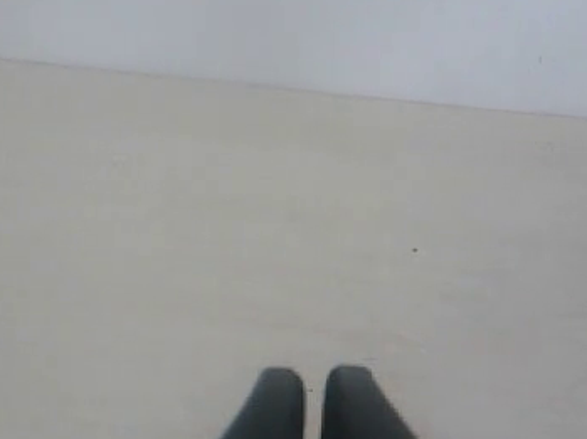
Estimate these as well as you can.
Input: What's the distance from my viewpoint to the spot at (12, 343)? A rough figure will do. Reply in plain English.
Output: Approximately 16 inches.
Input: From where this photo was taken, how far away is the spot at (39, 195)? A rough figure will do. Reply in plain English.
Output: The depth is 21 inches.
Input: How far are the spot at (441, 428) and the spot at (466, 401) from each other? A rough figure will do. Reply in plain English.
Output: Somewhere around 1 inch.
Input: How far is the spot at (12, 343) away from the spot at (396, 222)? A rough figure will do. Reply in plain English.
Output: 9 inches
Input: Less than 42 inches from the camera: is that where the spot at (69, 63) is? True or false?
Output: True.
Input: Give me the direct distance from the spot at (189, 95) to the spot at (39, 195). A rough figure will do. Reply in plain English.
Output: Looks like 7 inches.
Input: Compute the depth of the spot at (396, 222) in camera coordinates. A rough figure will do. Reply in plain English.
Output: Roughly 20 inches.
